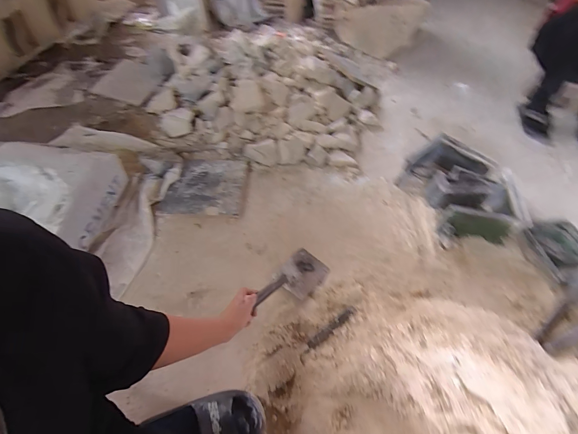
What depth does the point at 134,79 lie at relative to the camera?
119.0 centimetres

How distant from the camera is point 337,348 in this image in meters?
0.68

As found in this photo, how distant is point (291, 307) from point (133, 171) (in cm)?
66.9

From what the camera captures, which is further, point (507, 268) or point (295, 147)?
point (295, 147)

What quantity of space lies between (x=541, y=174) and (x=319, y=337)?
1.10 metres

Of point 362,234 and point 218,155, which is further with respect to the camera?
point 218,155

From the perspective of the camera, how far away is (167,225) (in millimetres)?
883

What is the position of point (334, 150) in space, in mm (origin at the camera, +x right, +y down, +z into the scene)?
(165, -239, 1089)

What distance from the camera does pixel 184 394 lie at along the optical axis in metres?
0.64

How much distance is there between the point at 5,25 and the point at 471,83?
212.5 cm

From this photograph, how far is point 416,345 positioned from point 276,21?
1684 mm

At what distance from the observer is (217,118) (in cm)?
108.5

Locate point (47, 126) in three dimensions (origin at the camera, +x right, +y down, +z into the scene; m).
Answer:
(-0.860, -0.323, 1.077)

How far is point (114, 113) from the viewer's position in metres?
1.15

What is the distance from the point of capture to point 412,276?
83.7cm

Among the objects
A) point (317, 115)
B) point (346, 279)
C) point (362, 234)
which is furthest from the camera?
point (317, 115)

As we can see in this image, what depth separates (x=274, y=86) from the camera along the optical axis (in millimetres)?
1154

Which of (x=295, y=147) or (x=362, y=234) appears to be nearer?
(x=362, y=234)

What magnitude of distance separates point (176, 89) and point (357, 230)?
35.11 inches

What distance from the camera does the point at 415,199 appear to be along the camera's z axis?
1.01m

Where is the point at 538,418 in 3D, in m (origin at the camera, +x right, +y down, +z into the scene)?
(0.405, 0.327, 0.490)

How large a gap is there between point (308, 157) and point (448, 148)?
1.550ft

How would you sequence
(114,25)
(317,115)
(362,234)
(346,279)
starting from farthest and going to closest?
(114,25) → (317,115) → (362,234) → (346,279)
